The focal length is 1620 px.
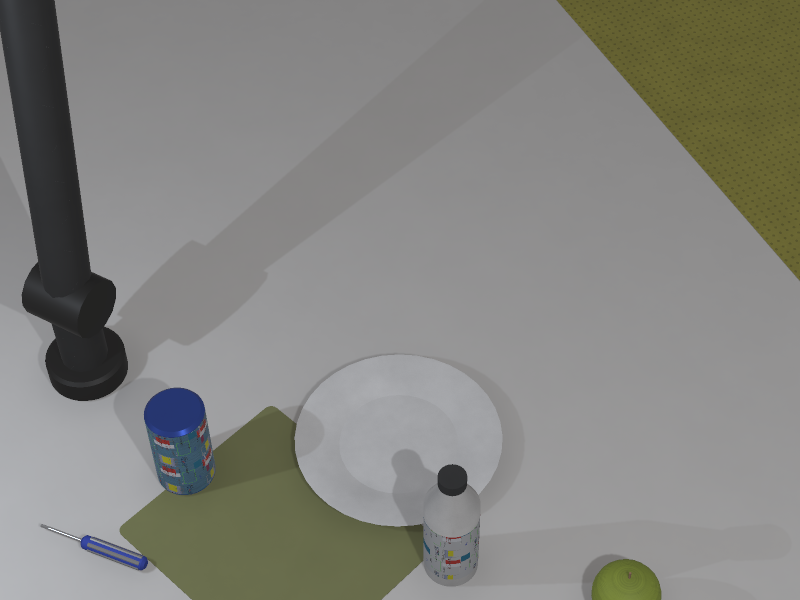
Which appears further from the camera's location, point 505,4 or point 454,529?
point 505,4

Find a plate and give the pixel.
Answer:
(394, 436)

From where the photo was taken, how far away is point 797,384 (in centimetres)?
191.5

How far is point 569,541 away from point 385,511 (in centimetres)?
20.5

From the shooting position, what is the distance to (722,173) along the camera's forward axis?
3.202 m

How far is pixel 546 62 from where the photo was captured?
227.5 centimetres

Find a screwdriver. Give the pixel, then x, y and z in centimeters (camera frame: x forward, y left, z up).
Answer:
(107, 550), at (176.7, 31.8, -27.2)

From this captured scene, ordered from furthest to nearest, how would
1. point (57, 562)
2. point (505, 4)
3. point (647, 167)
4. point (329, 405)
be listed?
point (505, 4), point (647, 167), point (329, 405), point (57, 562)

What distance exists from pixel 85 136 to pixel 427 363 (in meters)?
0.609

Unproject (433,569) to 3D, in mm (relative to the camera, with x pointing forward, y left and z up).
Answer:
(1735, -36, -288)

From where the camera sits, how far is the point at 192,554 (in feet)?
5.839

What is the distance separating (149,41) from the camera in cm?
231.5

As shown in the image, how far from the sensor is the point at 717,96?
10.962 feet

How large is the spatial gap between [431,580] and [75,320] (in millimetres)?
484

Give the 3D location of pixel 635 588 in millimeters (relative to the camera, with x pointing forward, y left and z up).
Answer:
(1672, -242, -297)

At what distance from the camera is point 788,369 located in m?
1.929

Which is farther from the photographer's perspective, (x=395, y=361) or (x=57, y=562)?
(x=395, y=361)

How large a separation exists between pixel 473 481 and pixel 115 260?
561mm

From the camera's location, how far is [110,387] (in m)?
1.909
